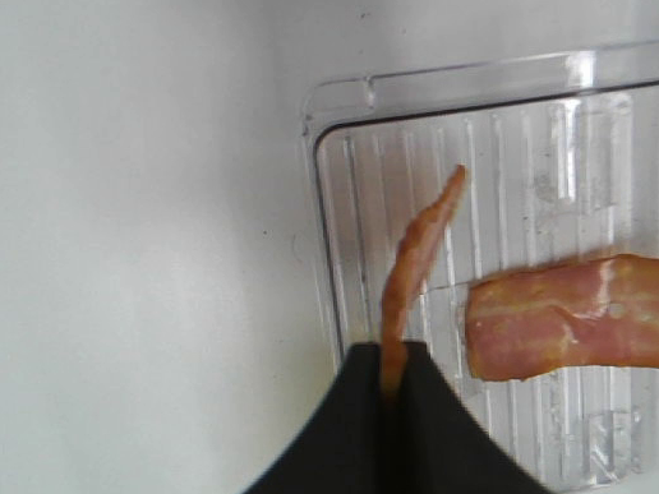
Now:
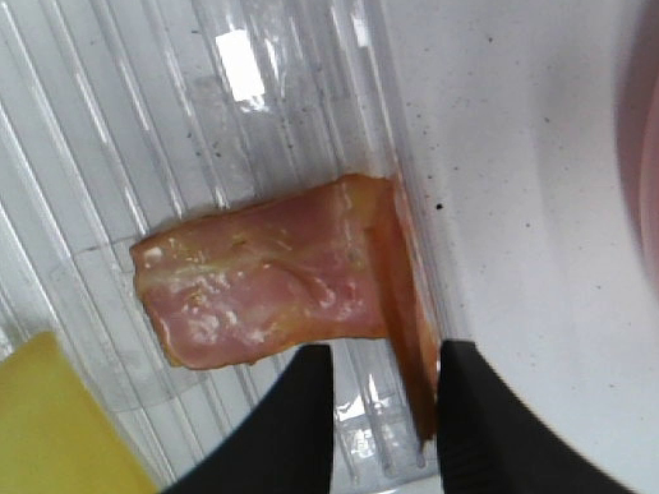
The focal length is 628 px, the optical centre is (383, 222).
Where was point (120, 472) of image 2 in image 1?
hidden
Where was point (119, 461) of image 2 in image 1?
hidden
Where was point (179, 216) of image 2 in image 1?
[502, 271]
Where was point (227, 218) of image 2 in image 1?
[538, 276]
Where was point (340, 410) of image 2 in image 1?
[566, 421]
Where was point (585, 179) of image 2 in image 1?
out of view
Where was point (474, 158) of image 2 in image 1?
out of view
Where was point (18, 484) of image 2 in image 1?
hidden
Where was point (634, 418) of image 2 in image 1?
out of view
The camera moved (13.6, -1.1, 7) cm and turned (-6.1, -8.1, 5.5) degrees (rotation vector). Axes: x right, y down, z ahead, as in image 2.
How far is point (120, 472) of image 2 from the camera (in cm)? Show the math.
In image 1: hidden, so can't triangulate
Depth ≈ 18.4 cm
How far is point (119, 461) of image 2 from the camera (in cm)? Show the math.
In image 1: hidden, so can't triangulate
Depth ≈ 18.4 cm
